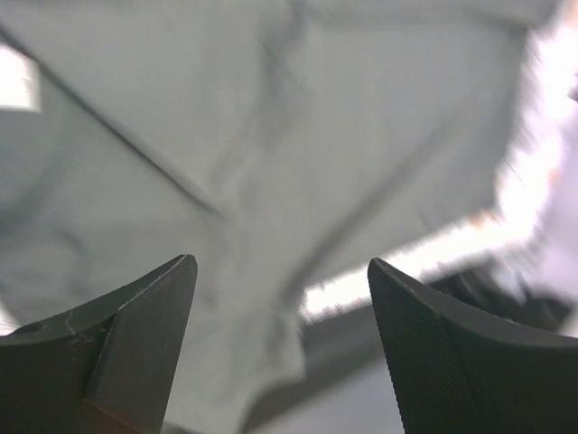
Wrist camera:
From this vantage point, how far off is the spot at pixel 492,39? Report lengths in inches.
about 15.8 inches
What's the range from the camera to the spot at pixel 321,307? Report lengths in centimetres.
about 37.4 centimetres
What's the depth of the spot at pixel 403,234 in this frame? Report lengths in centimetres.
about 42.4 centimetres
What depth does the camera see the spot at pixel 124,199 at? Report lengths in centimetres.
about 21.7 centimetres
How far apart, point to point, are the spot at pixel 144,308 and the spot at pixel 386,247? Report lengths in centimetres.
about 35.3 centimetres
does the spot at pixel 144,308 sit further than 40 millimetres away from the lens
yes
